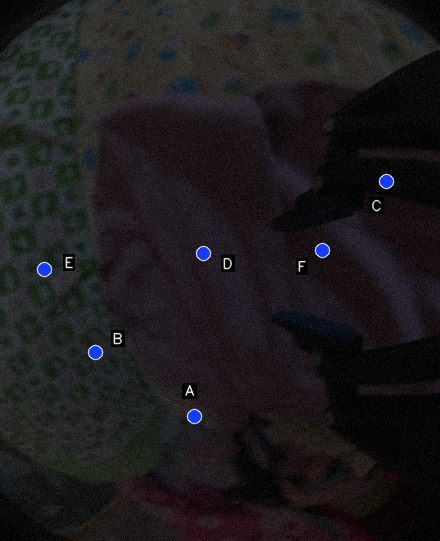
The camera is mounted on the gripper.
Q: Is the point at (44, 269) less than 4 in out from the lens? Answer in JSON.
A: {"value": false}
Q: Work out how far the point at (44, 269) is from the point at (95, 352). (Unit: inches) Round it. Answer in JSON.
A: {"value_in": 7}
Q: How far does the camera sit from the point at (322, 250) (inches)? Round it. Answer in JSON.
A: {"value_in": 7}
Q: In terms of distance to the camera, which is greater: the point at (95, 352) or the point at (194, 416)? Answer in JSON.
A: {"value": "point at (194, 416)"}
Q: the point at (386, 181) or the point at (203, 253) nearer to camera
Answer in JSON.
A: {"value": "point at (386, 181)"}
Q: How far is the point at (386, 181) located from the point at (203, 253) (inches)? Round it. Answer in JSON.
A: {"value_in": 8}
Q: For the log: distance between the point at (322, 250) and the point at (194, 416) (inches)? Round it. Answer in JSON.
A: {"value_in": 21}
